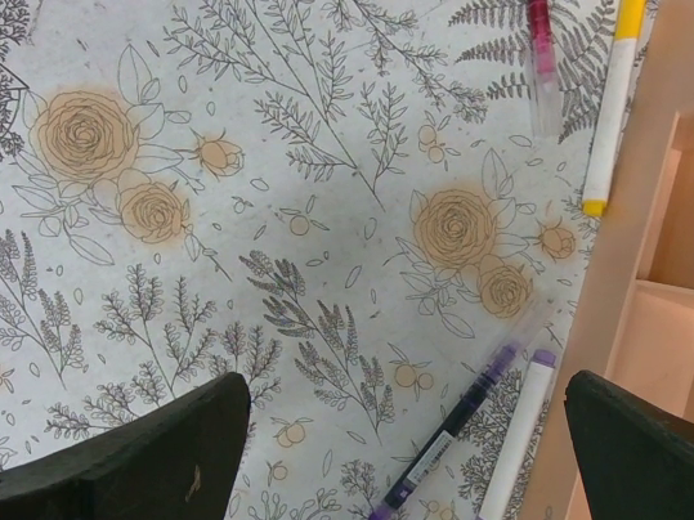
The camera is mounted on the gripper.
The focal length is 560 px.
> How far the fingers are from the purple pen at pixel (425, 462)? Use cm. Format: JSON
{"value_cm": 13.7}
